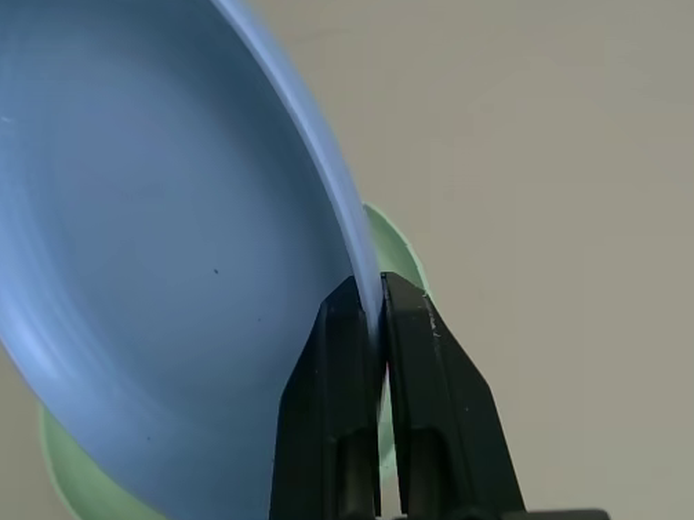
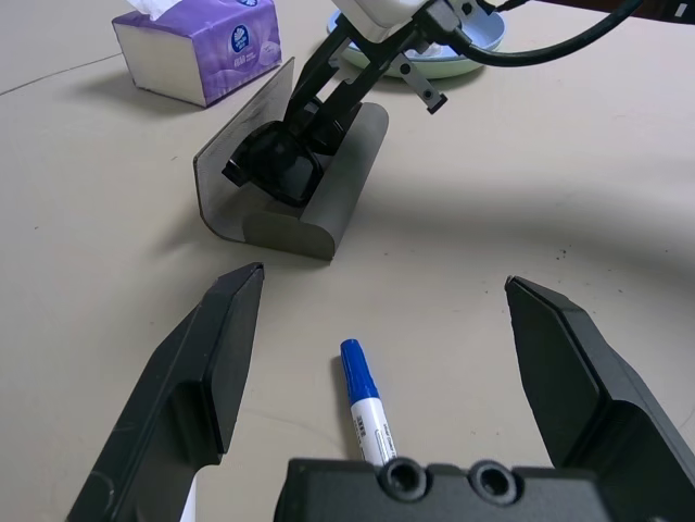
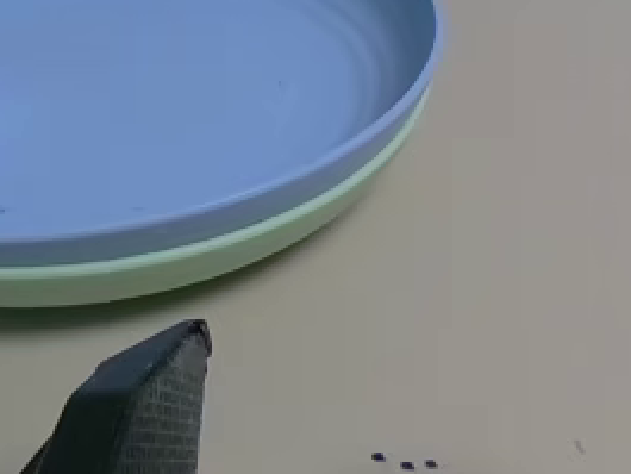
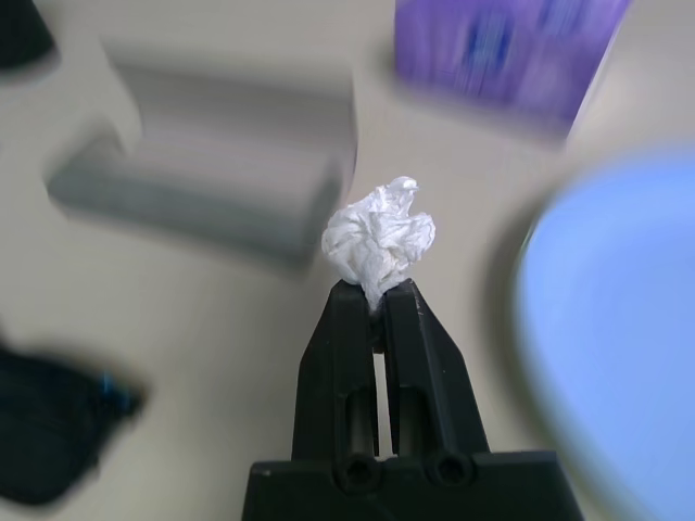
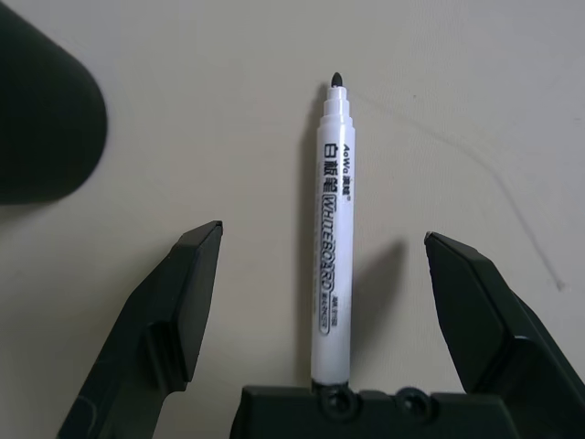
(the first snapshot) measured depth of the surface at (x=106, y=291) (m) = 0.19
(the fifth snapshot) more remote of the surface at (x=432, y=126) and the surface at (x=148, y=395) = surface at (x=432, y=126)
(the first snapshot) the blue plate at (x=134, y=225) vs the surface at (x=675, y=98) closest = blue plate at (x=134, y=225)
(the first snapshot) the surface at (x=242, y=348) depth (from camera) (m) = 0.17
